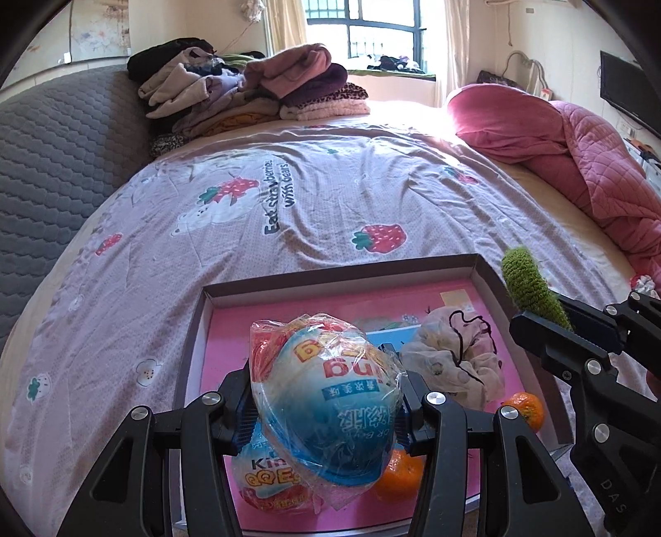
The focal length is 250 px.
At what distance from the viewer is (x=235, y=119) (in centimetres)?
85.4

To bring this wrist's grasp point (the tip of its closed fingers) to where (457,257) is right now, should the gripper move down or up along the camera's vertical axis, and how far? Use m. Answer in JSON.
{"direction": "up", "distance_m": 0.063}

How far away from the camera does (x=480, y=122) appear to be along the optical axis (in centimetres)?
52.0

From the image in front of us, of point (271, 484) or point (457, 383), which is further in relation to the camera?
point (457, 383)

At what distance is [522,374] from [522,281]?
14.6cm

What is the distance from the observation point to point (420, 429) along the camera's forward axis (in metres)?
0.067

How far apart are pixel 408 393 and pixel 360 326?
0.494 ft

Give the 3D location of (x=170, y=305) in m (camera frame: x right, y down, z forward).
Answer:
(-0.179, 0.025, 0.251)

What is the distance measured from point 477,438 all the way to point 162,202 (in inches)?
22.64

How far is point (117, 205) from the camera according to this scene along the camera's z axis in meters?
0.458

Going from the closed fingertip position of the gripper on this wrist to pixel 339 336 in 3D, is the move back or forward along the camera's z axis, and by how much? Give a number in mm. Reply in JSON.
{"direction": "back", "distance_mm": 49}

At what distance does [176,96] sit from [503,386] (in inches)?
50.51

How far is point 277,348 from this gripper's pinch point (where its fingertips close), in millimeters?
54

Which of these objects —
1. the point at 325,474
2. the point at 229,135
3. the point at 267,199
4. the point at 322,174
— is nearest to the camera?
the point at 325,474

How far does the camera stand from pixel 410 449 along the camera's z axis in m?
0.062

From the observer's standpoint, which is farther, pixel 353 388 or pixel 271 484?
pixel 271 484

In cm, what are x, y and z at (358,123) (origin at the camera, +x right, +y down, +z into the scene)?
(10.6, -53.4, 72.6)

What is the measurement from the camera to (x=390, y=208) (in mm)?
362

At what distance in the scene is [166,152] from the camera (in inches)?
32.37

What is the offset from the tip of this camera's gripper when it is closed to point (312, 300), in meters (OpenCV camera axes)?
(-0.014, -0.018, 0.123)

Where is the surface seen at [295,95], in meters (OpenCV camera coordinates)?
(-0.121, -0.736, 0.795)

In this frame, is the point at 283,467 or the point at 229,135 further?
the point at 229,135

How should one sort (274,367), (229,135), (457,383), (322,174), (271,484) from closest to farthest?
1. (274,367)
2. (271,484)
3. (457,383)
4. (322,174)
5. (229,135)

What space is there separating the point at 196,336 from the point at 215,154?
57.5cm

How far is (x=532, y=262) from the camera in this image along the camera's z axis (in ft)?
0.310

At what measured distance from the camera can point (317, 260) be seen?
0.966 feet
